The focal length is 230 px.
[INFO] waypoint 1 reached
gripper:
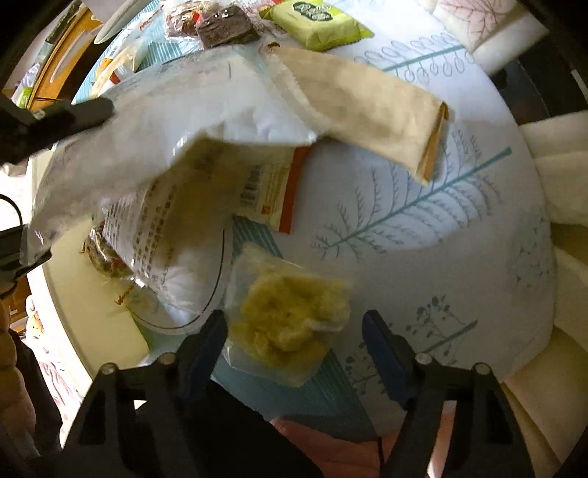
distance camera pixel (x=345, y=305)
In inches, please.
4.9
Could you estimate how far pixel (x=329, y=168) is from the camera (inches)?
4.7
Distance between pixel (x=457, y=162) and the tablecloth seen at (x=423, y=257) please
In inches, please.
2.4
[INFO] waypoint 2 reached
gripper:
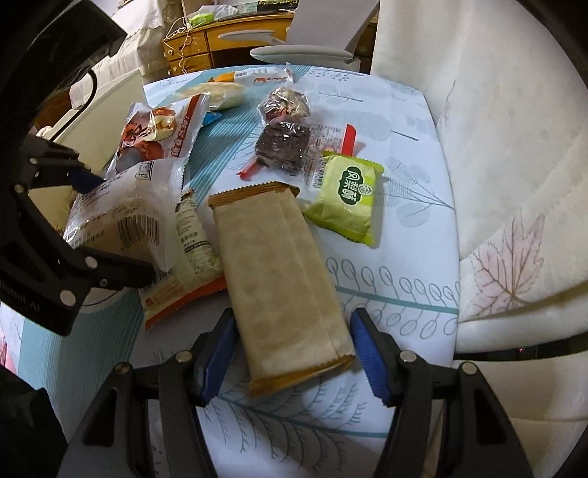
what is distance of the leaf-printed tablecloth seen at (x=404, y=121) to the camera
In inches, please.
8.3
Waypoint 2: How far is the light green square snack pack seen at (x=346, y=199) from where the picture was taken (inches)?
5.4
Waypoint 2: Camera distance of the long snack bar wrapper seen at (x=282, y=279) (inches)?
4.5
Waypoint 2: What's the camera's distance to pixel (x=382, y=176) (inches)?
6.7
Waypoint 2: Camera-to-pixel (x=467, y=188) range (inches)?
5.2
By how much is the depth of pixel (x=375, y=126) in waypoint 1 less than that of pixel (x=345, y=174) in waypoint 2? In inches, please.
1.7
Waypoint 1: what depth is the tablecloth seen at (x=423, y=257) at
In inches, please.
4.5
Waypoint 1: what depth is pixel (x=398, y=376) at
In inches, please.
2.7
